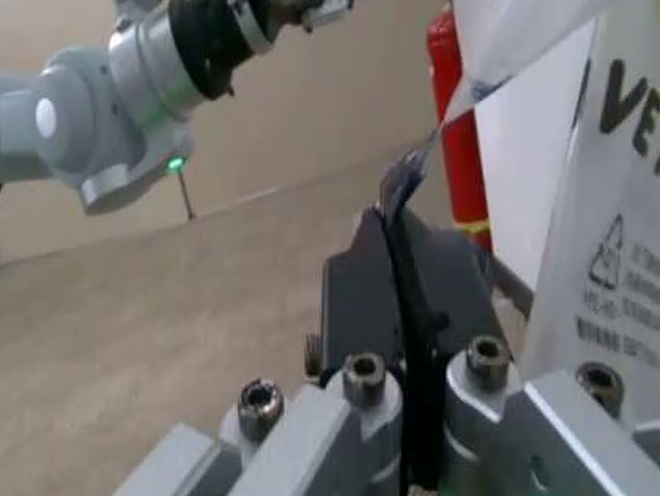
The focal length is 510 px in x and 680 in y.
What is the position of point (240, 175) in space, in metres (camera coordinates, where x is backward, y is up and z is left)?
(-2.368, 0.253, 0.415)

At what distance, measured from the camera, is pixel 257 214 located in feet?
6.922

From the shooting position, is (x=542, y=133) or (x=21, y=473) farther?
(x=21, y=473)

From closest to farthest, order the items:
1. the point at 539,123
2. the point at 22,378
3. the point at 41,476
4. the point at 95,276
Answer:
the point at 539,123, the point at 41,476, the point at 22,378, the point at 95,276

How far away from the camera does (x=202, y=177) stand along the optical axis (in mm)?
2379

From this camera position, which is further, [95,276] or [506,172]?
[95,276]

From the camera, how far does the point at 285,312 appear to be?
126.8 cm

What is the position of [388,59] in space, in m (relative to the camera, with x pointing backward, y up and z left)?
(-2.242, 0.627, -0.259)

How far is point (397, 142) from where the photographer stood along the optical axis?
2.322m

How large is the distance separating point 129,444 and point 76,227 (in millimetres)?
1784

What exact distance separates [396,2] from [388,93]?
11.58 inches

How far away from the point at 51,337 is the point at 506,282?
1.371m

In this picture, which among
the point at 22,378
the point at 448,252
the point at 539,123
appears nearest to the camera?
the point at 448,252

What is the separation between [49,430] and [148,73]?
951 mm

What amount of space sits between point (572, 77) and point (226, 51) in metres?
0.447

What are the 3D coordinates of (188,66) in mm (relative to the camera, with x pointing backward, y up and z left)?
(-403, 108, 112)

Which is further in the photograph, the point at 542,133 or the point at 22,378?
the point at 22,378

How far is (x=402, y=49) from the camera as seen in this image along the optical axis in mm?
2232

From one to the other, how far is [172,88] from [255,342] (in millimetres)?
818

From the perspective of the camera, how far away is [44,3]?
2.242 metres

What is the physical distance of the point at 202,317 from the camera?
139.5 centimetres

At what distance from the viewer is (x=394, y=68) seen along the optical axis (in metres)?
2.249

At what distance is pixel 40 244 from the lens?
254.2 cm
